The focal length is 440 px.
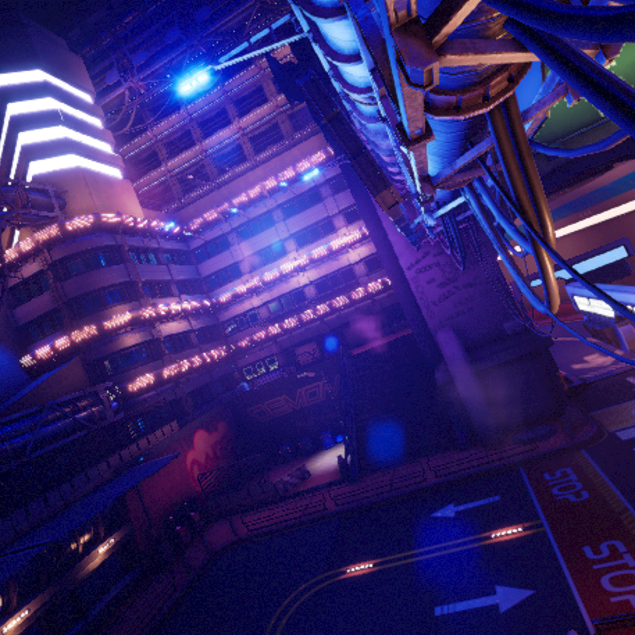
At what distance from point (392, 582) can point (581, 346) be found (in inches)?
1018

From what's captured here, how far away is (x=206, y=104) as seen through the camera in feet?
159

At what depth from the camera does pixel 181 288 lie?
40108mm

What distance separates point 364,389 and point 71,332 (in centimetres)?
2095

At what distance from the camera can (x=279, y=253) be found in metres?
41.2

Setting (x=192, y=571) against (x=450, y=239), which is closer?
(x=450, y=239)

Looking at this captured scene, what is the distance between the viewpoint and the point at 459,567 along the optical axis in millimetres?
15638

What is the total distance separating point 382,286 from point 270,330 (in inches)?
432

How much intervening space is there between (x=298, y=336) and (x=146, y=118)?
3323 centimetres

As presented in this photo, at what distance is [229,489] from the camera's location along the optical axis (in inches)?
1168

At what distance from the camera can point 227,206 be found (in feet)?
134

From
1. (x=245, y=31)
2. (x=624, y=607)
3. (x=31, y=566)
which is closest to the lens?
(x=624, y=607)

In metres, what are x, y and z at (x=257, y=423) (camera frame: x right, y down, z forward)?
(-5.11, 8.73, 37.87)

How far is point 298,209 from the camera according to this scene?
132 feet

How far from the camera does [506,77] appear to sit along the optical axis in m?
4.92

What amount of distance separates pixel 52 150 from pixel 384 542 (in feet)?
114

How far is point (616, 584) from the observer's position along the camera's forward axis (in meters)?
12.5

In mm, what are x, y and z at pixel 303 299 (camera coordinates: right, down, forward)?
(-1379, -1809, 41140)

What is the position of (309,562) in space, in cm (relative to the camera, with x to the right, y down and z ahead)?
(-42, 1043, 1991)

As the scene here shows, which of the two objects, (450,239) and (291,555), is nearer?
(450,239)

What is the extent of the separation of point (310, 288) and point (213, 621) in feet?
88.1

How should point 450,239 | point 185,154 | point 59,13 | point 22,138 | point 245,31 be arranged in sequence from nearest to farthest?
1. point 450,239
2. point 22,138
3. point 245,31
4. point 185,154
5. point 59,13

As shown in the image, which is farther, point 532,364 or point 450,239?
point 532,364
